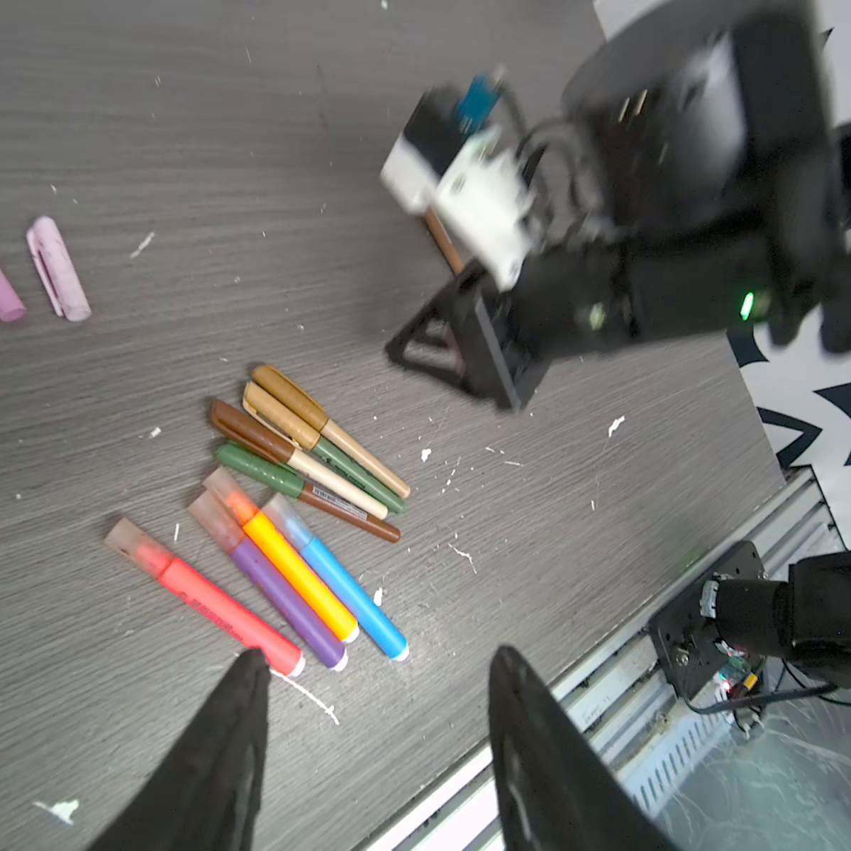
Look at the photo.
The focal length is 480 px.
How distant is the thin pens seen at <313, 442> from the gripper fingertips in metres? 0.232m
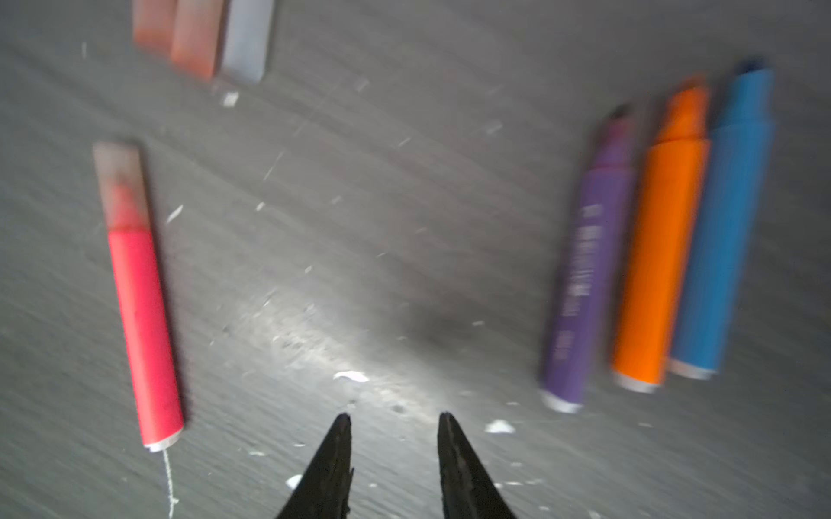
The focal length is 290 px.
How distant is the capped pink pen seen at <144, 315> from the gripper fingertips in metres? 0.125m
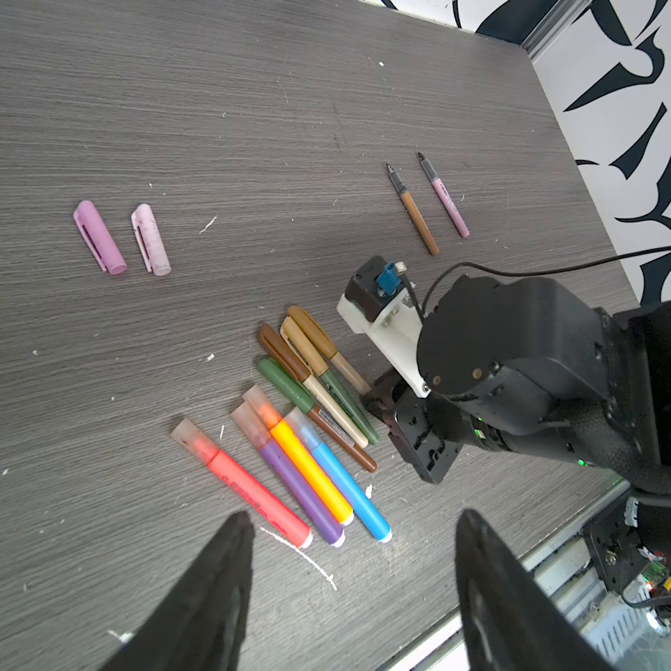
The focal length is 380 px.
How distant is the lilac cap seen at <100, 238> from the gripper fingertips in metres? 0.301m
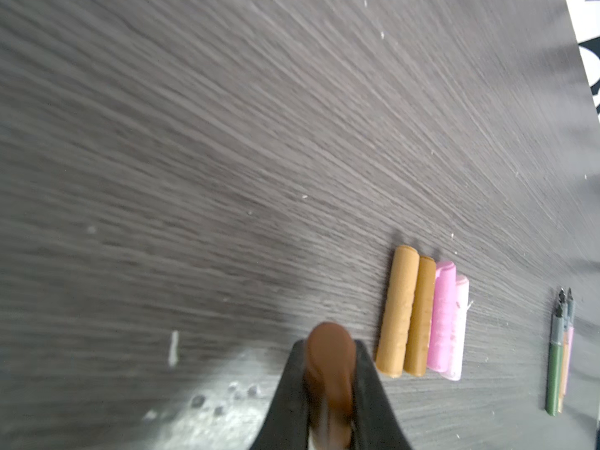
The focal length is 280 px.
How distant is the brown cap seen at <330, 362> from the gripper fingertips in metres? 0.035m
